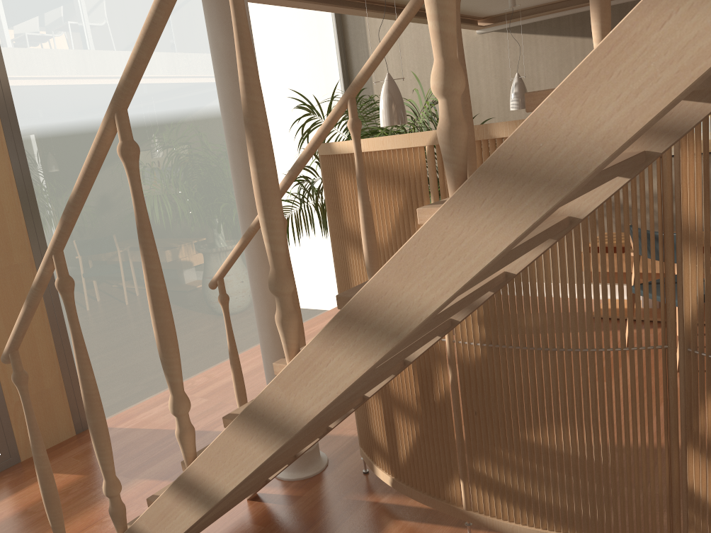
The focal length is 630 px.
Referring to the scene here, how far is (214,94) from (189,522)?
13.0ft

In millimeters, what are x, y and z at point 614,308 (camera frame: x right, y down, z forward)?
(845, 139, 2049)

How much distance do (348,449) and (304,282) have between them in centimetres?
267

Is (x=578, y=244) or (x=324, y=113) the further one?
(x=324, y=113)

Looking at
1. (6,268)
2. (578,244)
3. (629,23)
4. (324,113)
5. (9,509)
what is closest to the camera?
(629,23)

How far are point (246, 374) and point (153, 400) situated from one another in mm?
684

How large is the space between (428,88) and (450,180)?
17.0 feet

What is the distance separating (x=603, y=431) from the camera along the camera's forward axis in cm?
215

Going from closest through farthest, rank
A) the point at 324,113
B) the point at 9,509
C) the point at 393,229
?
the point at 393,229 < the point at 9,509 < the point at 324,113

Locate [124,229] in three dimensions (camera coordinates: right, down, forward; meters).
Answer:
(-1.60, -0.26, 4.35)

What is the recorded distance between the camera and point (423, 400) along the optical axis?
8.32 feet

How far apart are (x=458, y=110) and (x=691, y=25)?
0.33 meters

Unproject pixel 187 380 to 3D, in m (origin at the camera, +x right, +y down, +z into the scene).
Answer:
(-1.28, 0.87, 4.79)

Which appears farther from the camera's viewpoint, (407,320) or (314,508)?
(314,508)

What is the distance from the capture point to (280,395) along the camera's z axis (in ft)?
4.37

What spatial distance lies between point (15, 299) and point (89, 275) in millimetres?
504

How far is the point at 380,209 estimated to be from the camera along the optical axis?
245cm

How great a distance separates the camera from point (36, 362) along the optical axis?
3.85 metres

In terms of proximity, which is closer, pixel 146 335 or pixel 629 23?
pixel 629 23

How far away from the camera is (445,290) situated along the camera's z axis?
1.04 meters

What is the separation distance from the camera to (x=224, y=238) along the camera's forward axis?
16.7 ft

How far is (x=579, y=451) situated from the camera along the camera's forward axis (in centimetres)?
220

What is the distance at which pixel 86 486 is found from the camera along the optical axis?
3.39 meters
